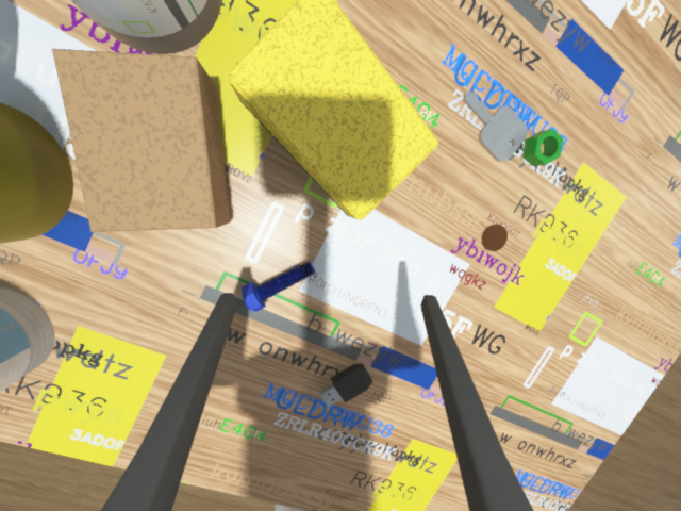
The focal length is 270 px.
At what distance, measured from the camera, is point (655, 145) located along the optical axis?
0.650 ft

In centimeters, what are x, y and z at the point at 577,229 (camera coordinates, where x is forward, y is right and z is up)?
(20.2, 17.8, 2.0)

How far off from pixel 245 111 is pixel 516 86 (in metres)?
0.170

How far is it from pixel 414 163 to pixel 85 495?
1917 mm

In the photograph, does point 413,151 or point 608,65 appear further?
point 608,65

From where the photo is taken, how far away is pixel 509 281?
20.1 centimetres

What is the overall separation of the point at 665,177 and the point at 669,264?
0.075 m

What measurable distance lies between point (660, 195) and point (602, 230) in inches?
2.14

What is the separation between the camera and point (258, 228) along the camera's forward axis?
16.3 centimetres

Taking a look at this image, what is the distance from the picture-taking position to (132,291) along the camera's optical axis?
0.158 meters

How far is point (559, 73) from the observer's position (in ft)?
0.573

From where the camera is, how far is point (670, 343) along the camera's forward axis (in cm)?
24.4

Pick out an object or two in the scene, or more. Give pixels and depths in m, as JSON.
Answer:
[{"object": "coin", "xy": [494, 237], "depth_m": 0.189}, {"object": "key", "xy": [497, 128], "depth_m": 0.172}, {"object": "box", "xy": [144, 139], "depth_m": 0.117}, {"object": "plug", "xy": [347, 384], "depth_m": 0.185}, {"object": "nut", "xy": [549, 147], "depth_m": 0.180}, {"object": "bolt", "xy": [275, 286], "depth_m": 0.160}]

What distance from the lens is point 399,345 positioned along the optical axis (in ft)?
0.644

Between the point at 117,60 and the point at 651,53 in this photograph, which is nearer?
the point at 117,60

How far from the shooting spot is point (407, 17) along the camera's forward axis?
0.502ft

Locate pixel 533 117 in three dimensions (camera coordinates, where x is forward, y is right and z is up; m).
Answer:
(0.178, 0.128, 0.091)

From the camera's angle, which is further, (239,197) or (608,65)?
(608,65)
